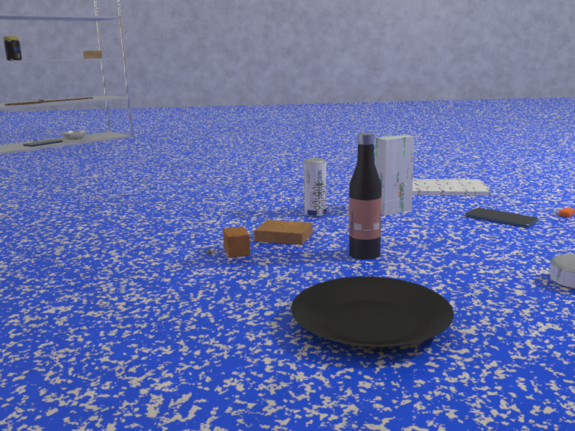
Depth to the spot at (401, 329), please.
=> 78cm
Camera distance of the plate seen at (372, 311)?
=> 84cm
Under 300cm from the camera, the spot at (406, 177)?
=> yes
Tell me the distance from the viewpoint to the box seen at (395, 172).
=> 132cm
Find the depth of the bottle seen at (365, 203).
=> 103cm
What distance separates the spot at (174, 180) from the camera?
=> 177cm
